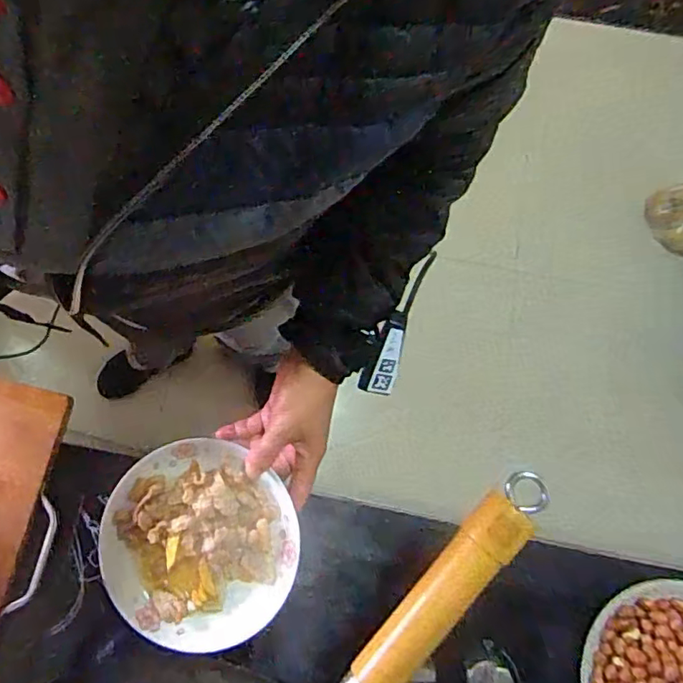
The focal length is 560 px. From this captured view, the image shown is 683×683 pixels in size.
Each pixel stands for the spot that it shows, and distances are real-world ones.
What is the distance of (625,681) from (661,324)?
1179 millimetres

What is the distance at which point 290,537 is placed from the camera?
0.507 meters

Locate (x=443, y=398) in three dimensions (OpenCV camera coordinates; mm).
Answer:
(295, 168, 1768)

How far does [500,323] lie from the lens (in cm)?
174.5

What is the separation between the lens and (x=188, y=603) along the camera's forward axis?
49.3cm

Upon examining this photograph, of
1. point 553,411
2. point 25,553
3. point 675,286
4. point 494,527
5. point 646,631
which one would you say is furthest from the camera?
point 553,411

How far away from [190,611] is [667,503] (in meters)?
1.323

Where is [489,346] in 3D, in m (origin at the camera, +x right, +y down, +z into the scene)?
(0.428, 0.011, 1.759)

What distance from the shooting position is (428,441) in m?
1.739

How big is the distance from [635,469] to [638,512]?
10.0 centimetres

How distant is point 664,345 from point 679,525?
1.386 ft

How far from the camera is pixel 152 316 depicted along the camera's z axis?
3.637 ft

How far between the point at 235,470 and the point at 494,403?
1.326 metres

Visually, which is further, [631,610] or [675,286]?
[675,286]

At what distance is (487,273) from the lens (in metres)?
1.770

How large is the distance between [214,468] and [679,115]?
64.38 inches

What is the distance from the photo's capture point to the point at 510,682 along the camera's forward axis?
0.523 metres

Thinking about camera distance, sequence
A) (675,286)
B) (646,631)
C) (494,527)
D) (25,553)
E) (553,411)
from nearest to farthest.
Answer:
(494,527), (25,553), (646,631), (675,286), (553,411)

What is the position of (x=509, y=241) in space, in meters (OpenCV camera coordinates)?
(0.492, -0.305, 1.766)

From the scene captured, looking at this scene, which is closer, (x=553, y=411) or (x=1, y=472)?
(x=1, y=472)

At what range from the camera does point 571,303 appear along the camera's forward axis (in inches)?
65.34

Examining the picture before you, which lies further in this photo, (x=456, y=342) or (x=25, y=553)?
(x=456, y=342)

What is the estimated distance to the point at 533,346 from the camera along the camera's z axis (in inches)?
67.51
